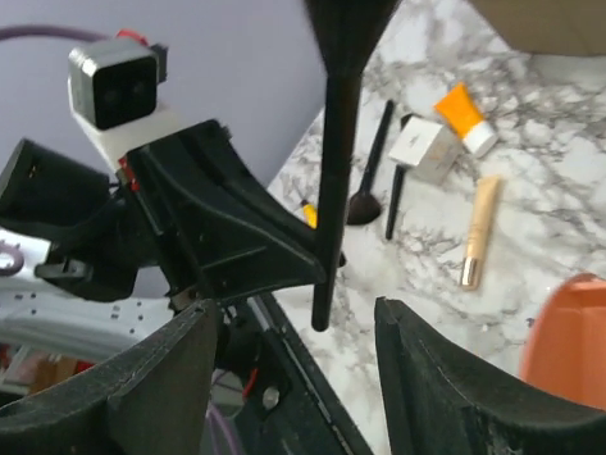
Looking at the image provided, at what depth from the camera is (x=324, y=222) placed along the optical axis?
23.7cm

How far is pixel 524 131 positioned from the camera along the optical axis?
536 millimetres

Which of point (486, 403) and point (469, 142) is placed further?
point (469, 142)

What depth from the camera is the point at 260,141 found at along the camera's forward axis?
88.5 centimetres

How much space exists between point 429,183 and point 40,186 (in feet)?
1.410

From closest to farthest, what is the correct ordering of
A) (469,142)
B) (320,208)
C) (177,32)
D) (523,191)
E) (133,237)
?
(320,208)
(133,237)
(523,191)
(469,142)
(177,32)

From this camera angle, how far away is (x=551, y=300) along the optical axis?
22.1 cm

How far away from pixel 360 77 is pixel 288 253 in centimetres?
10.1

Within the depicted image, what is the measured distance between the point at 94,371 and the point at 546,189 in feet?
1.607

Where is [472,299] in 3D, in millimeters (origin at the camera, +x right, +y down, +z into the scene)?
(172, 73, 502)

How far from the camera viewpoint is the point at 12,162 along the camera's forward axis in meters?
0.317

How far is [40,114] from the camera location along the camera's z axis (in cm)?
72.6

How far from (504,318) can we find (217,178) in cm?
32.0

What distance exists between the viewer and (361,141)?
0.735 meters

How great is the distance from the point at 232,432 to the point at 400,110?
0.503 metres

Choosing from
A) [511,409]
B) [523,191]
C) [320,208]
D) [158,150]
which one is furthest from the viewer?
[523,191]

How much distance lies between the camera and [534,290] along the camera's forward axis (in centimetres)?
45.8

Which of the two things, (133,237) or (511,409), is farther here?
(133,237)

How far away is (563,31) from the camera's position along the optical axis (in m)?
0.487

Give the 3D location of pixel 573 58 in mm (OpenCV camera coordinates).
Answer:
(287, -179, 525)

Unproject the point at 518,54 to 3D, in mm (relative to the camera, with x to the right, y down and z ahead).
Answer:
(252, -202, 583)

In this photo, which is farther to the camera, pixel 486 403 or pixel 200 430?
pixel 200 430

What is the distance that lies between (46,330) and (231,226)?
408 mm
